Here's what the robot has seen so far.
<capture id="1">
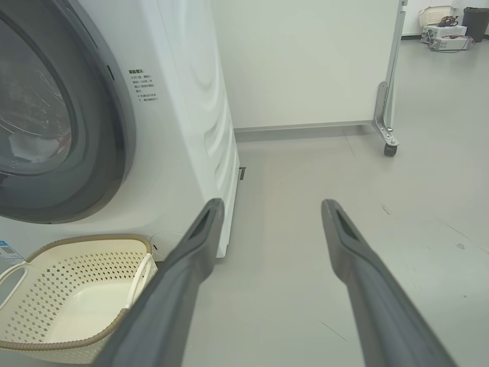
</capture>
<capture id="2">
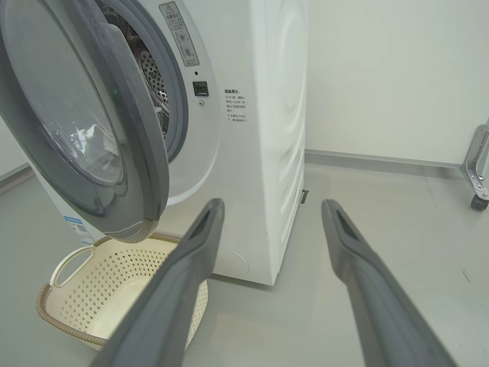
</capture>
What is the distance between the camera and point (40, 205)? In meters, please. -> 0.879
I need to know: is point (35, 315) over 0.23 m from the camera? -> Yep
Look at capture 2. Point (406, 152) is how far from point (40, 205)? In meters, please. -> 1.230
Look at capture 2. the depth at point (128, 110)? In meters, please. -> 0.214
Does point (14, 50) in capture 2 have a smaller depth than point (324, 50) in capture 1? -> Yep
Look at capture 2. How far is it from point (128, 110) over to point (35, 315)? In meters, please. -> 0.578
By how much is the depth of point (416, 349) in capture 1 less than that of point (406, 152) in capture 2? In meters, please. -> 0.727
